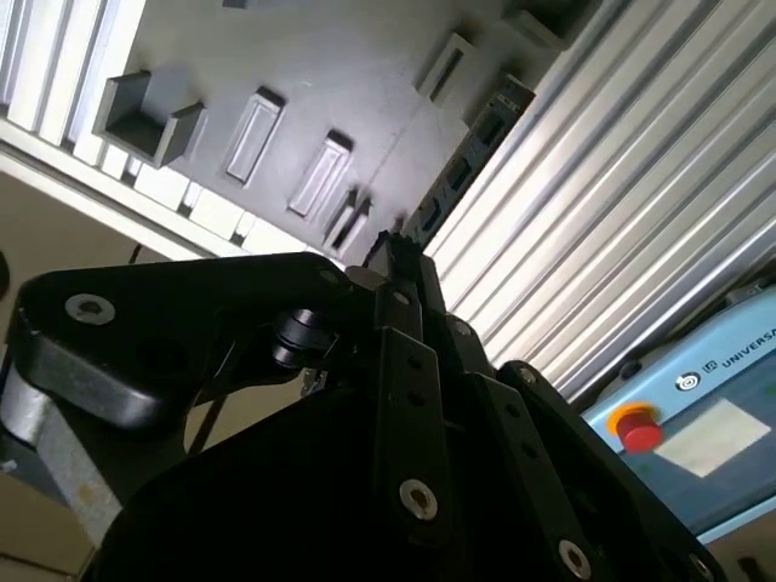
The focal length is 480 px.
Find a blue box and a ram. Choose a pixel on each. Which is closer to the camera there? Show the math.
Blue box: at (709, 382), depth ≈ 34.0 cm
Ram: at (472, 157), depth ≈ 15.9 cm
Comparison: 15.9 < 34.0
Answer: ram
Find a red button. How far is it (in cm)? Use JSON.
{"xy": [639, 427], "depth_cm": 33.9}
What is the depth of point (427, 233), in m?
0.16
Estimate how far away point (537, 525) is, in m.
0.06
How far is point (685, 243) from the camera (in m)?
0.33
